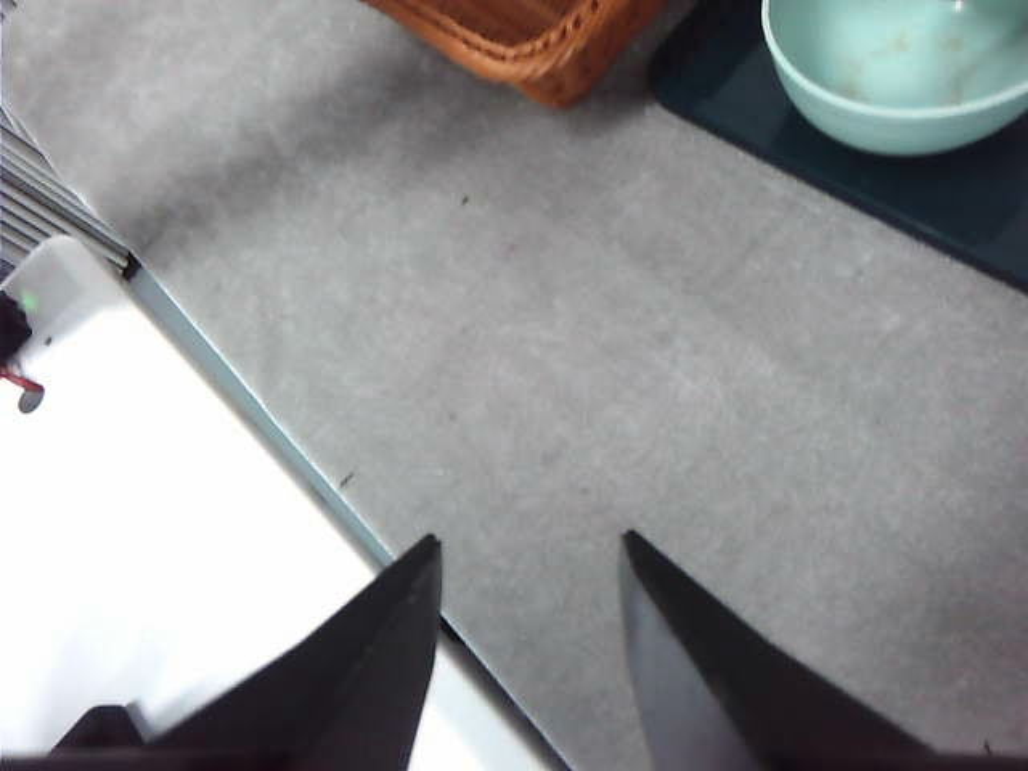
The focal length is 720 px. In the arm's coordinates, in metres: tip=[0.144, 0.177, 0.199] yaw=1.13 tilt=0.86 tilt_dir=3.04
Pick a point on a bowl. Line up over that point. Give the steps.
Bowl: pixel (900, 71)
Spot straight below the gripper: (693, 647)
Offset right in the image ≈ 0.115 m
Offset up in the image ≈ 0.242 m
Image right, in the arm's axes = (cos(yaw), sin(yaw)) = (cos(1.13), sin(1.13)) = (0.427, 0.904)
Image up, in the arm's axes = (-sin(yaw), cos(yaw)) = (-0.904, 0.427)
Move = offset right × image right + offset up × image up = 0.115 × (0.427, 0.904) + 0.242 × (-0.904, 0.427) = (-0.170, 0.207) m
New position = tip + move = (0.144, 0.177) + (-0.170, 0.207) = (-0.026, 0.384) m
Length of the move = √((-0.170)² + 0.207²) = 0.268 m
Lined up already (within 0.02 m)? 0.268 ≥ 0.02, so no
